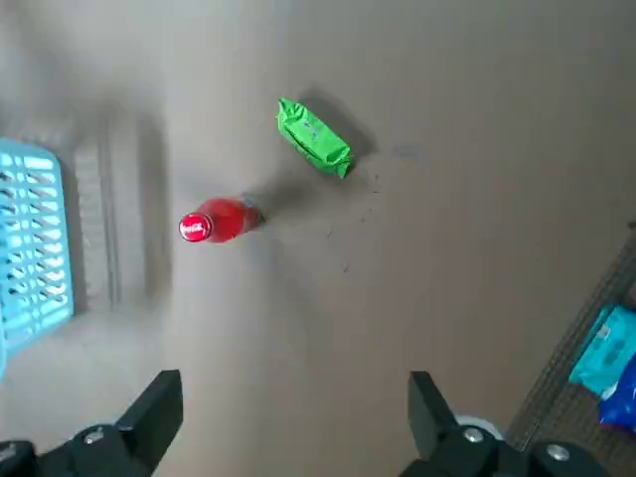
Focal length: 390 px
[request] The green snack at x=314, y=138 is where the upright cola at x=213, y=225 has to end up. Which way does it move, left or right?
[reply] right
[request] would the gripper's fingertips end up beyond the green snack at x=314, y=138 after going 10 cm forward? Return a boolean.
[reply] False
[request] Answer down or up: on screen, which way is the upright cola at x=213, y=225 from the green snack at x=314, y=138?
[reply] down
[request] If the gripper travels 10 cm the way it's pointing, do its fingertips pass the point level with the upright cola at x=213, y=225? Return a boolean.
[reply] False
